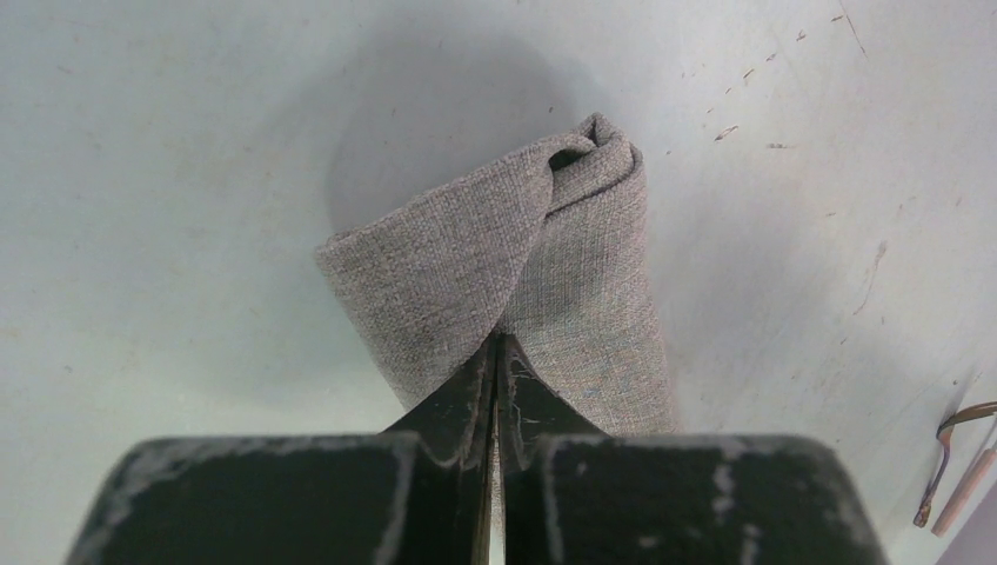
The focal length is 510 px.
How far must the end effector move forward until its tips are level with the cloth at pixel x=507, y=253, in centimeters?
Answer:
roughly 0.6 centimeters
